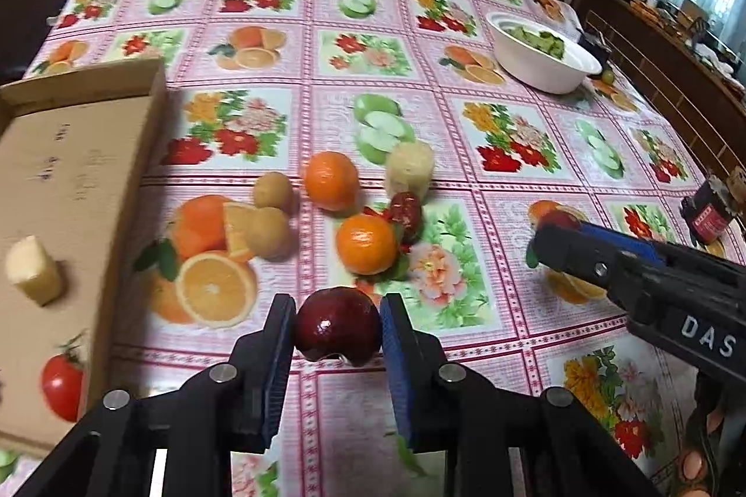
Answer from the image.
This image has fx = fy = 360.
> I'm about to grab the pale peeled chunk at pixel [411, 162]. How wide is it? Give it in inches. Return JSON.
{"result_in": 1.2}
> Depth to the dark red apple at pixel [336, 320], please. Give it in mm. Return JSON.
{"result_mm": 109}
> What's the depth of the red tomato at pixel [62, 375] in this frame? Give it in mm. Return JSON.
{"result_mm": 116}
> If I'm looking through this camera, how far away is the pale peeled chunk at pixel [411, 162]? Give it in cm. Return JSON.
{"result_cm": 22.1}
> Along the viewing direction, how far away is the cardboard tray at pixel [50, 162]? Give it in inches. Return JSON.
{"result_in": 8.9}
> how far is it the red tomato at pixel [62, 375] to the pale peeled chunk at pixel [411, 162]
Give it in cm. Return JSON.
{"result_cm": 22.6}
